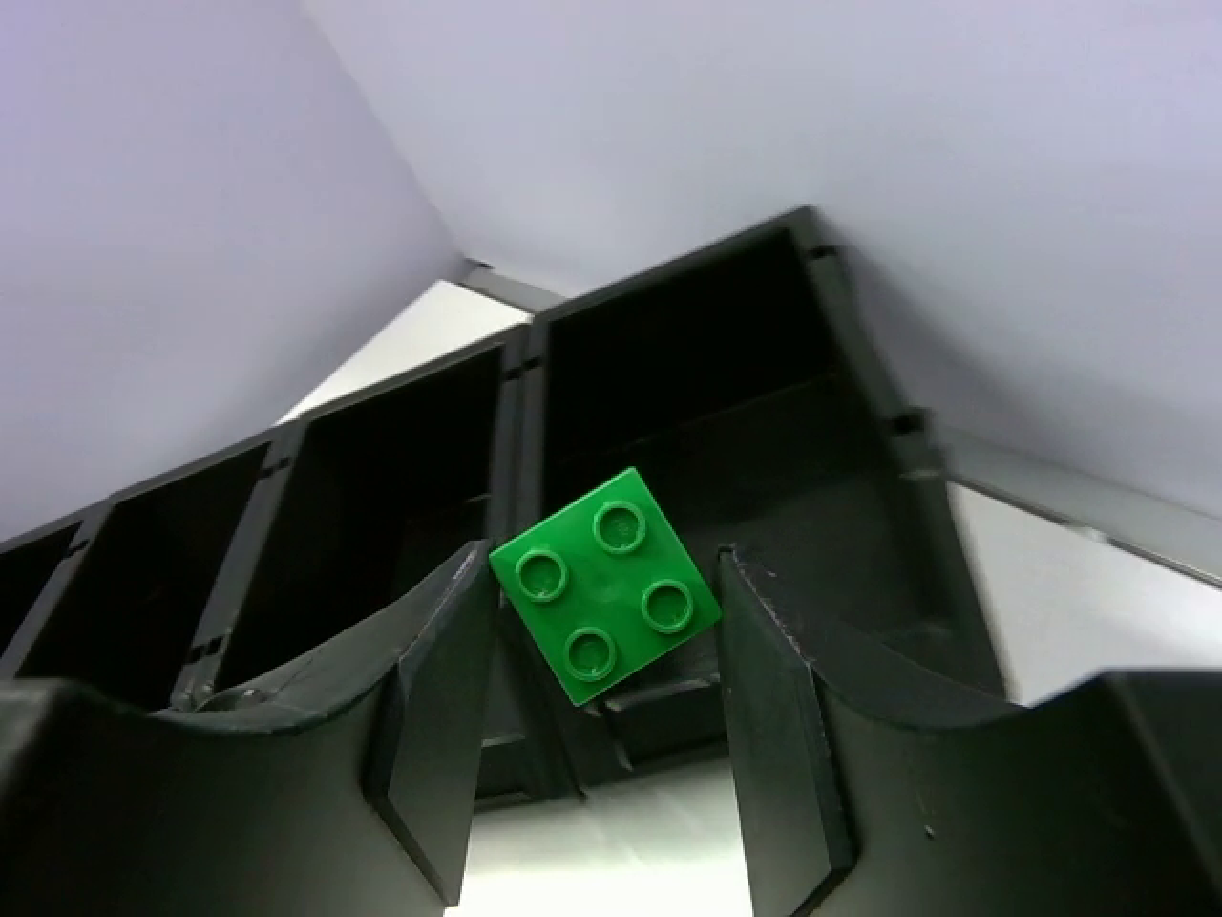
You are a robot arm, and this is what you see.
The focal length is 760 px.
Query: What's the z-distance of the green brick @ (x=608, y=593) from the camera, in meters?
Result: 0.135 m
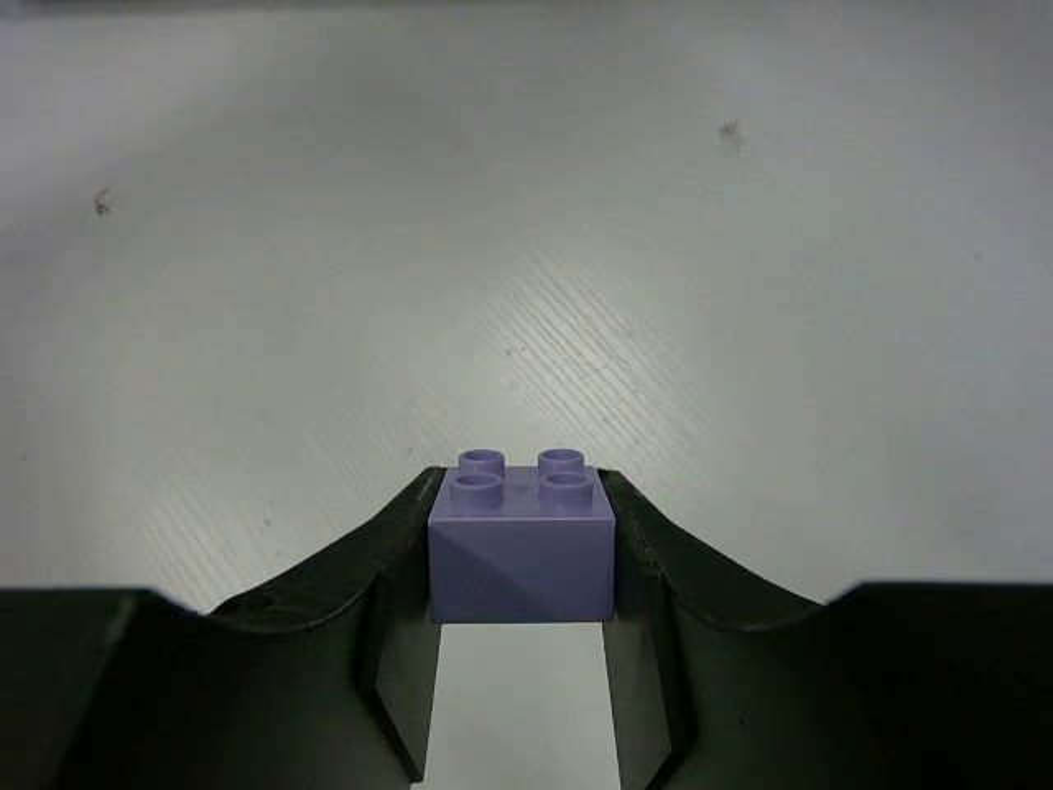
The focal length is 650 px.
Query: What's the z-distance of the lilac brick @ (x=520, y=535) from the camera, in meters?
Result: 0.107 m
